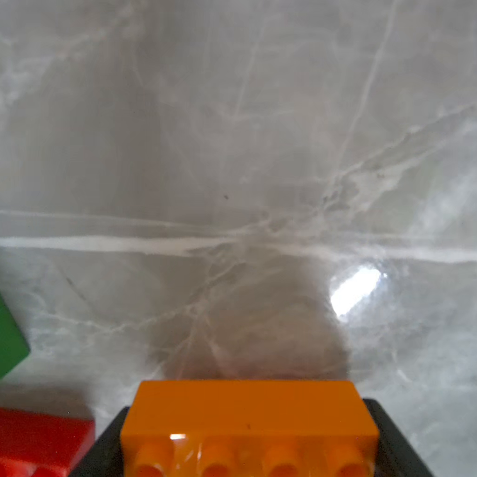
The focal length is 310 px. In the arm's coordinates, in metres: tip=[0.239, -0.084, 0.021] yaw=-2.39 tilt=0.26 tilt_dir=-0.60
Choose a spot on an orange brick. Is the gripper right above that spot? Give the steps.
Orange brick: at (241, 453)
Going straight down, the gripper lands at: (234, 424)
Offset right in the image ≈ 0.003 m
Offset up in the image ≈ 0.007 m, ignoring height (the point only appears below the landing spot because of the viewpoint)
Image right, in the arm's axes = (cos(yaw), sin(yaw)) = (cos(-2.39), sin(-2.39)) = (-0.731, -0.683)
Image up, in the arm's axes = (-sin(yaw), cos(yaw)) = (0.683, -0.731)
Move = offset right × image right + offset up × image up = 0.003 × (-0.731, -0.683) + 0.007 × (0.683, -0.731) = (0.003, -0.007) m
New position = tip + move = (0.239, -0.084) + (0.003, -0.007) = (0.242, -0.091) m
Length of the move = √(0.003² + (-0.007)²) = 0.008 m
Lined up (within 0.02 m)? 0.008 < 0.02, so yes
